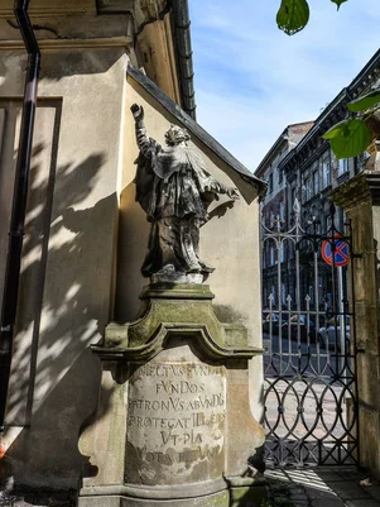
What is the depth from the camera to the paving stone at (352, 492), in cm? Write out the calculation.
Edge pixels: (330, 484), (369, 498)
Actual size across the view ≈ 38.8 cm
Apparent size = √((369 - 330)² + (498 - 484)²) = 41 px
Focal length ≈ 440 px
Distance = focal length × actual size / apparent size = 440 × 38.8 / 41 = 416.4 cm
